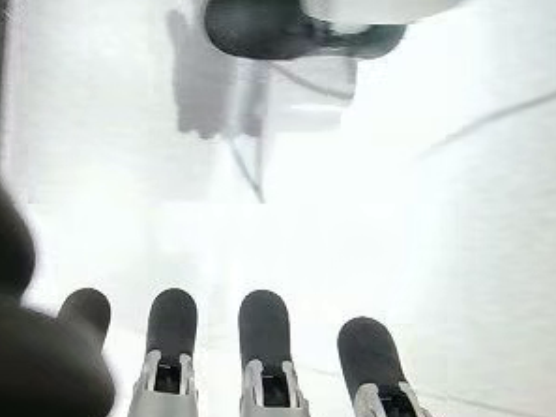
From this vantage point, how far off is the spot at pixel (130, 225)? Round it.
Approximately 57 cm
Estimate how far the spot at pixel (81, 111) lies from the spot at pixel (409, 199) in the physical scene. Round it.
Approximately 33 cm
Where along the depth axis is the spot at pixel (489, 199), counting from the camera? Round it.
Approximately 57 cm
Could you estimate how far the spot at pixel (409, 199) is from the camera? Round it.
Approximately 57 cm
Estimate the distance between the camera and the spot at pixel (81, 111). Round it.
Approximately 56 cm
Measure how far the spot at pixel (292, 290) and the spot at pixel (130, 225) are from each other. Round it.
Approximately 18 cm
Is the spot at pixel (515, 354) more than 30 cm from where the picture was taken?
Yes
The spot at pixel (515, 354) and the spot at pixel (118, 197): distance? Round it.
Approximately 42 cm
